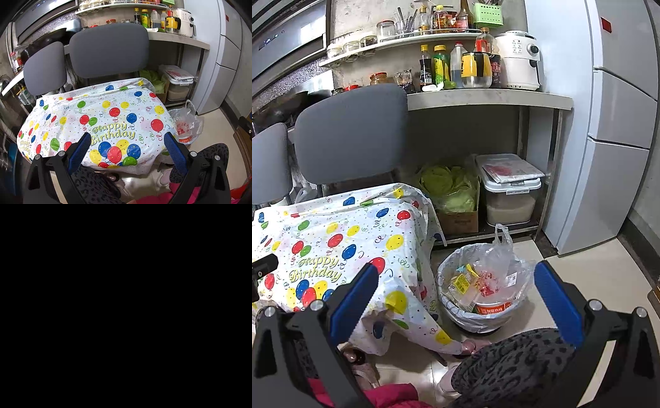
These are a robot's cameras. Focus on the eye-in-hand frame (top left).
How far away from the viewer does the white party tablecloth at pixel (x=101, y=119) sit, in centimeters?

Maybe 35.3 cm.

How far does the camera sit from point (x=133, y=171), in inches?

Estimated at 12.9 in.

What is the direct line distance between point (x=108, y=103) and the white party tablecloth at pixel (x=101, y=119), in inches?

Around 3.8 in, point to point.

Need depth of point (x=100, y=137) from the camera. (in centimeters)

Point (x=100, y=137) sits about 29.5 cm away.

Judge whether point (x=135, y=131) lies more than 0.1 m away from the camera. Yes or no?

Yes.

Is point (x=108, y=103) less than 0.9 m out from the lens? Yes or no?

Yes.

